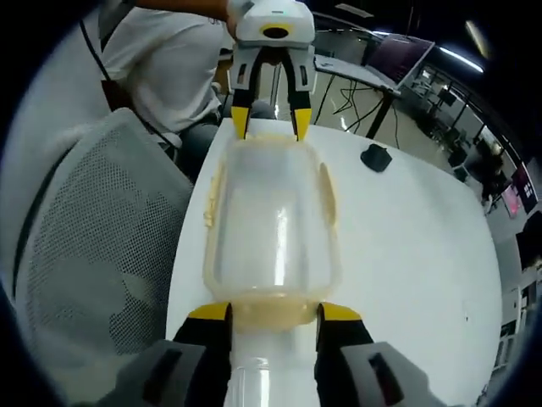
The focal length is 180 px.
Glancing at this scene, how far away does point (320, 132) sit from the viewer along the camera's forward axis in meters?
0.374

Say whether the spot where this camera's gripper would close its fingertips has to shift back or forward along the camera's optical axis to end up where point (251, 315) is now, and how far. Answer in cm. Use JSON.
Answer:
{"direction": "back", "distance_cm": 1.9}

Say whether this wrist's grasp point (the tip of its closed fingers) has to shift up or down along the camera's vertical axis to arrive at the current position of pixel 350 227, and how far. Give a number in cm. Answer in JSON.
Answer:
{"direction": "up", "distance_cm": 3.8}

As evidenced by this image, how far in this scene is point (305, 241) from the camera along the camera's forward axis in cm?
20.4

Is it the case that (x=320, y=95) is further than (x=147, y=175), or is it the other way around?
(x=320, y=95)

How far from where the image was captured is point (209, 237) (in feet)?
0.701

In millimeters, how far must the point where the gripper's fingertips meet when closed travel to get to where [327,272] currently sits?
92

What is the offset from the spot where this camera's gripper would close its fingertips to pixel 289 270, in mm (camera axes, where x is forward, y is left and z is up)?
(58, -7, -4)

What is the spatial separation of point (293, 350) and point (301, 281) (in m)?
0.085

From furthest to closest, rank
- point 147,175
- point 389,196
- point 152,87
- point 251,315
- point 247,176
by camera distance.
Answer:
point 152,87
point 389,196
point 247,176
point 147,175
point 251,315

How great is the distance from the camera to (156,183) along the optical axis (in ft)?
0.667

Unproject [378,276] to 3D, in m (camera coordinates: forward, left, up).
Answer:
(0.213, -0.154, -0.088)

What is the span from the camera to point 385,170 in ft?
1.113

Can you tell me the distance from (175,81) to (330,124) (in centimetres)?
171.7

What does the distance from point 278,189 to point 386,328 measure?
253 mm

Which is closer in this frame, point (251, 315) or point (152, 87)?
point (251, 315)

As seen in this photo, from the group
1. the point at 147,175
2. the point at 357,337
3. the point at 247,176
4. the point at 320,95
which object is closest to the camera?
the point at 357,337

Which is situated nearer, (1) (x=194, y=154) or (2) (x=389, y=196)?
(2) (x=389, y=196)

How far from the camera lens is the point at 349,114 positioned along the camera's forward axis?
194.1 cm

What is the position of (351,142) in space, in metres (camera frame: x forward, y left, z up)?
(0.374, -0.193, 0.179)

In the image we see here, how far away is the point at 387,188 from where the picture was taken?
12.10 inches

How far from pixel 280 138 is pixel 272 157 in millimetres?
68

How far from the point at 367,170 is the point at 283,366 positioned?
0.372 m

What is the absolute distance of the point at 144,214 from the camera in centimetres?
18.5

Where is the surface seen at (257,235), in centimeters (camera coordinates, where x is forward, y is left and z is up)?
(20.4, 1.6, -2.2)

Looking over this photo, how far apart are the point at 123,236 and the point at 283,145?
226 millimetres

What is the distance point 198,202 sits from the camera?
243mm
